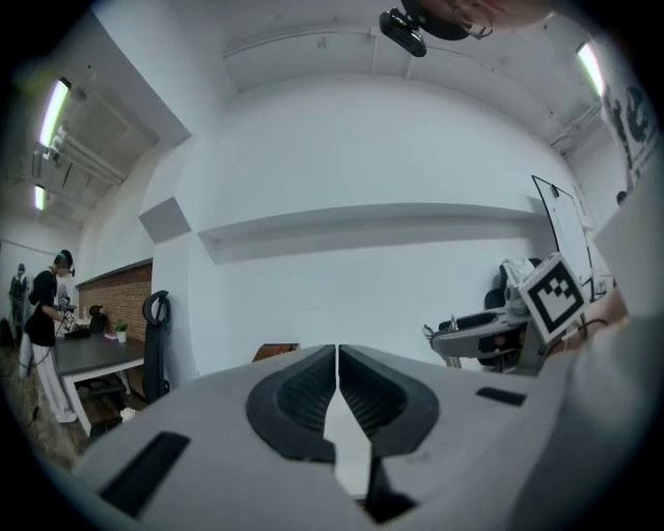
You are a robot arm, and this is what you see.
Question: Say the depth of the surface at (329, 233).
(A) 46.7 centimetres (B) 81.6 centimetres
Answer: (B) 81.6 centimetres

Question: How much greater is the camera distance to the surface at (267, 239) than to the surface at (398, 336)?
(A) 11.3 centimetres (B) 18.8 centimetres
Answer: (A) 11.3 centimetres

Question: Which would the camera see as farther away: the surface at (310, 358) or the surface at (429, 269)?
(A) the surface at (310, 358) (B) the surface at (429, 269)
Answer: (B) the surface at (429, 269)

Question: How far does the camera sit from the surface at (443, 236)?
(A) 39.7 centimetres (B) 78.9 centimetres (C) 312.0 centimetres (D) 156.9 centimetres
Answer: (B) 78.9 centimetres

Question: Straight-line distance, the surface at (387, 214) to the surface at (310, 358)?
(A) 81.4 centimetres (B) 49.5 centimetres
Answer: (A) 81.4 centimetres

Question: does the camera sit more than 200 centimetres from the surface at (387, 214)
(A) Yes (B) No
Answer: (B) No

Question: Give the 3D distance separating the surface at (329, 233) and the surface at (267, 239).
(A) 55.9 centimetres (B) 13.5 centimetres (C) 21.7 centimetres (D) 34.8 centimetres
Answer: (D) 34.8 centimetres

